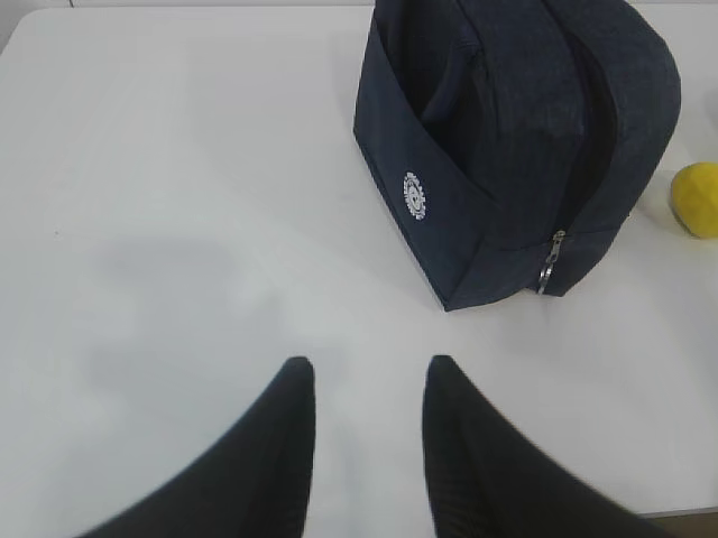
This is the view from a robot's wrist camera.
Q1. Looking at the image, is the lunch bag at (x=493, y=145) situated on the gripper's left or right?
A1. Right.

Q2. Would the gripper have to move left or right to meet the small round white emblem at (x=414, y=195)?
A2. Right.

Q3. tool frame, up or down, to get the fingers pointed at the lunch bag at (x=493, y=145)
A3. Up.

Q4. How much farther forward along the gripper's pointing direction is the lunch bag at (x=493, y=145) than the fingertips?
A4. Approximately 17 cm.

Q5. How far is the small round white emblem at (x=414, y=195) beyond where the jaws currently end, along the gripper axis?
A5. Approximately 25 cm.

